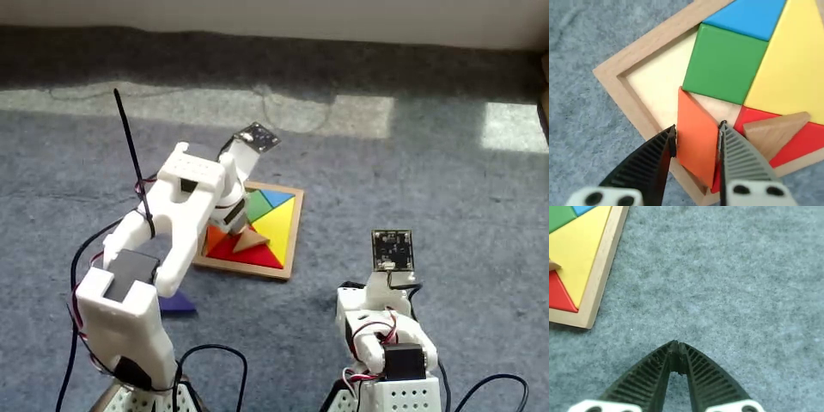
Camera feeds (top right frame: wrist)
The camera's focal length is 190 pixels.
Query: need width of the green square at 727,64
a) 3 cm b) 2 cm
Result: a) 3 cm
Query: From the camera, how far is the green square at 727,64?
a) 20 cm b) 10 cm c) 5 cm
Result: b) 10 cm
Query: Can you tell how far the bare-wood triangle at 774,131 is from the camera?
a) 11 cm b) 20 cm
Result: a) 11 cm
